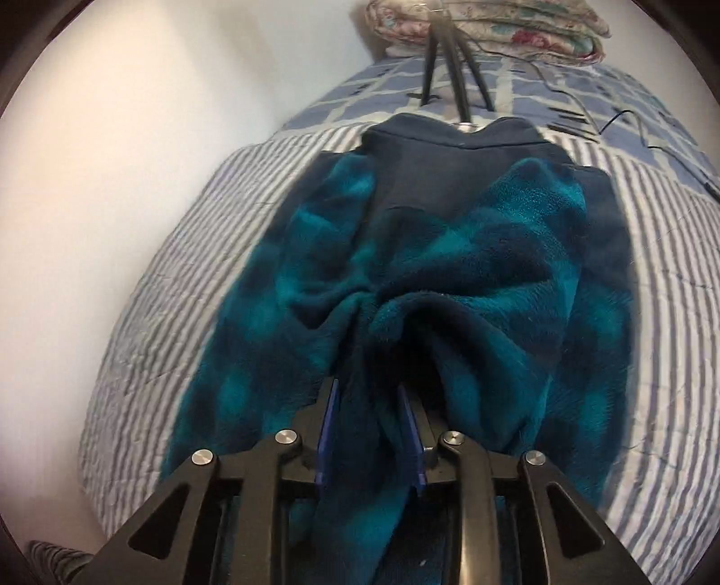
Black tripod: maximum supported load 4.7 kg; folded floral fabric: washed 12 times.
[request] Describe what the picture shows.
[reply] A two-fingered gripper reaches toward a rumpled teal and navy plaid garment lying on a striped cover, with a black tripod and a folded floral quilt behind it.
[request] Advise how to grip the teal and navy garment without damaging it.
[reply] Pinch a raised fold gently
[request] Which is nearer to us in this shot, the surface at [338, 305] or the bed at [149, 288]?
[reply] surface at [338, 305]
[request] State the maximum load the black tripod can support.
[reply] The black tripod can support a maximum load of 4.7 kg.
